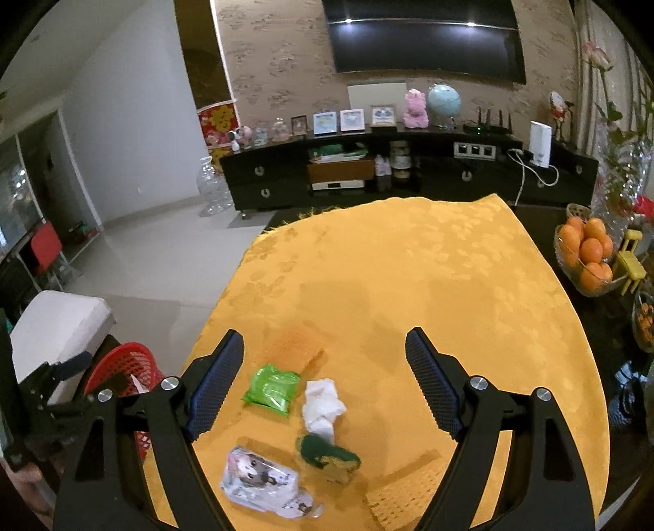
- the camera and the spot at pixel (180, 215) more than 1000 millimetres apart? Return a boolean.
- true
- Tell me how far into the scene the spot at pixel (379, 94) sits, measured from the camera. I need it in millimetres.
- That's 1234 millimetres.
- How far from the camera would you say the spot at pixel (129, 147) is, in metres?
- Somewhere near 1.696 metres.
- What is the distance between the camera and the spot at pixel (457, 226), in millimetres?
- Its depth is about 442 millimetres.
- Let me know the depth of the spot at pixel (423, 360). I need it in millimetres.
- Around 94 millimetres.
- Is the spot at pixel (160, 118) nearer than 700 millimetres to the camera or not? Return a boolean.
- false
